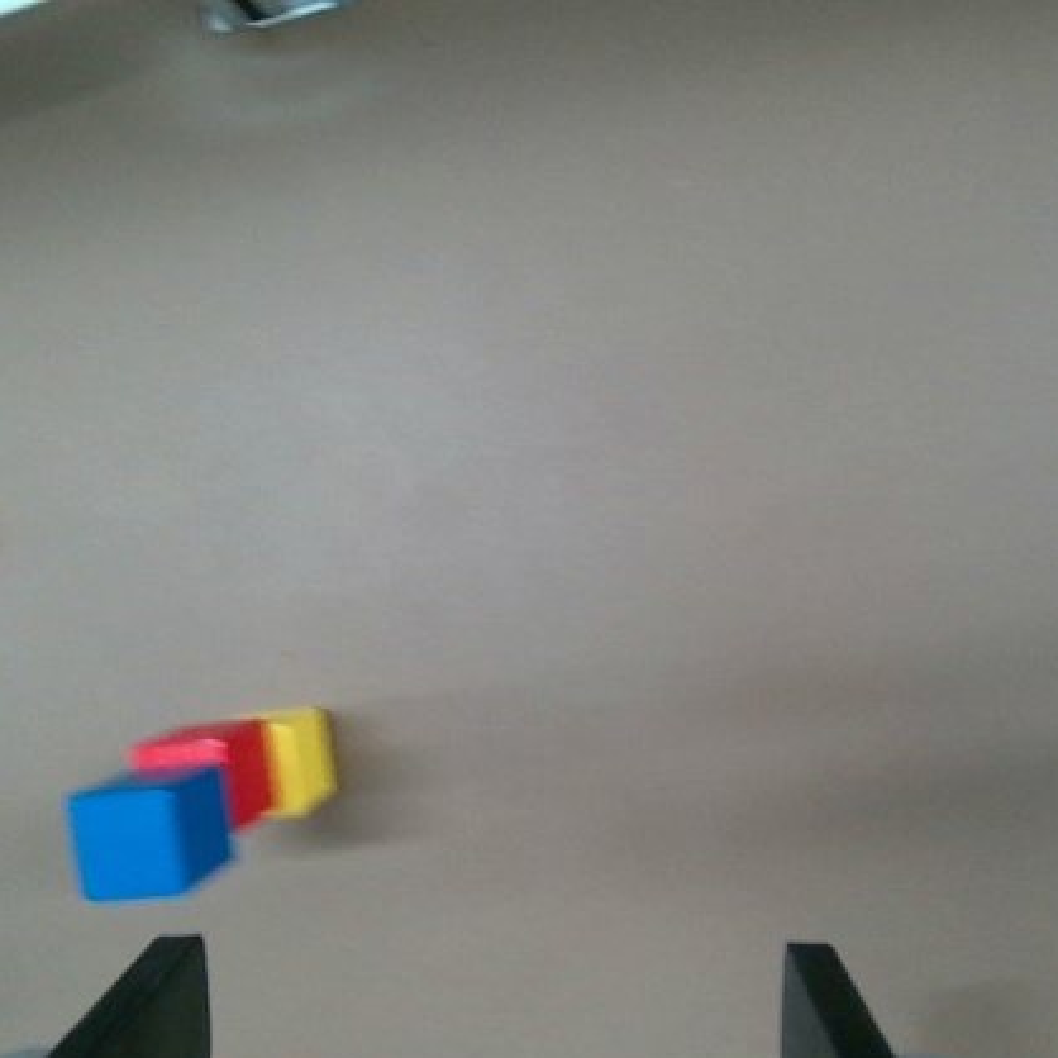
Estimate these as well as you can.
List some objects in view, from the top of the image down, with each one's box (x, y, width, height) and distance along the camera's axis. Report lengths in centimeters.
yellow cube: [253, 706, 84, 112]; 52.4 cm
red cube: [129, 721, 144, 109]; 48.1 cm
blue cube: [66, 767, 169, 134]; 41.8 cm

